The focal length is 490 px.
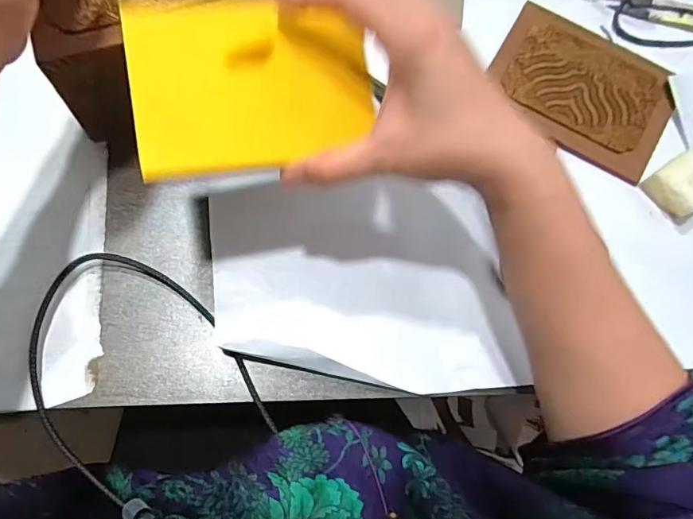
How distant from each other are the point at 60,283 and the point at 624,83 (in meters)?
0.508

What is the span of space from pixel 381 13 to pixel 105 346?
298 mm

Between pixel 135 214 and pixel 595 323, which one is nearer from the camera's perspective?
pixel 595 323

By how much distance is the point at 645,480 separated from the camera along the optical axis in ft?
0.906

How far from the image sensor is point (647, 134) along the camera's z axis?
475 mm

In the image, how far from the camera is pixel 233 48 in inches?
11.92

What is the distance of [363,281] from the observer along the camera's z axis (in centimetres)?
40.1

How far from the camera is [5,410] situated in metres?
0.339

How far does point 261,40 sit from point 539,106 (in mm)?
268

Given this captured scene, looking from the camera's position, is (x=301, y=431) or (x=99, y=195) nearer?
(x=301, y=431)

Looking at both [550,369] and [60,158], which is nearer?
[550,369]

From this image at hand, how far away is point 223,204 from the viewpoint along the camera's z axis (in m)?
0.406

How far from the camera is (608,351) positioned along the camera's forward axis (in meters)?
0.286

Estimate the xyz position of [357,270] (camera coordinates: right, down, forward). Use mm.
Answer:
(6, 11, 405)

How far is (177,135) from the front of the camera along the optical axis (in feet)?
0.938

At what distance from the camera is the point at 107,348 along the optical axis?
14.41 inches

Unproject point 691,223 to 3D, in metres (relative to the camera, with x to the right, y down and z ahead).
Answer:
(0.285, -0.026, 0.456)

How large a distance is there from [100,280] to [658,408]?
1.274 ft

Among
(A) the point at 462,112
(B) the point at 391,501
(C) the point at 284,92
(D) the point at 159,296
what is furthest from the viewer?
(D) the point at 159,296

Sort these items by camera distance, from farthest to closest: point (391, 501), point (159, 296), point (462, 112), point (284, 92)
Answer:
point (159, 296), point (391, 501), point (284, 92), point (462, 112)

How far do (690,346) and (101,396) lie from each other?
47.6cm

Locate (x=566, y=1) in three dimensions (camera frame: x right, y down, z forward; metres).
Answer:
(0.198, -0.234, 0.514)

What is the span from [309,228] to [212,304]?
101mm
